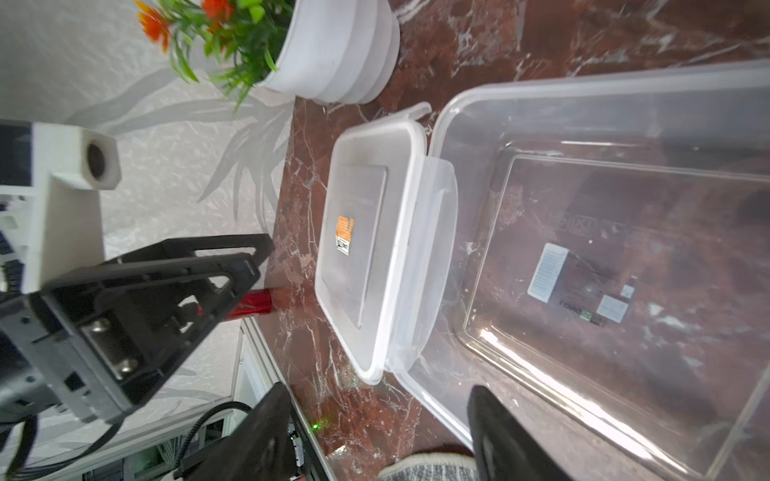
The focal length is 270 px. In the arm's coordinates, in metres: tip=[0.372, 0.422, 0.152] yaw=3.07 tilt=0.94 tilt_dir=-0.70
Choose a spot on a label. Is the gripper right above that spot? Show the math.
Label: pixel (554, 253)
Where the gripper would land: (526, 326)
Error right in the picture ≈ 0.018 m
Error up in the picture ≈ 0.047 m
Picture right, in the arm's axes = (cos(yaw), sin(yaw)) = (cos(3.07), sin(3.07)) = (-0.997, 0.072)
Picture up, in the arm's axes = (-sin(yaw), cos(yaw)) = (-0.072, -0.997)
Move = error right · picture right + error up · picture up = 0.018 · (-0.997, 0.072) + 0.047 · (-0.072, -0.997) = (-0.021, -0.046) m
New position = tip + move = (0.372, 0.422) + (-0.021, -0.046) = (0.351, 0.376) m
Length of the move = √((-0.021)² + (-0.046)²) = 0.051 m
Lined up (within 0.02 m)? 0.051 ≥ 0.02, so no
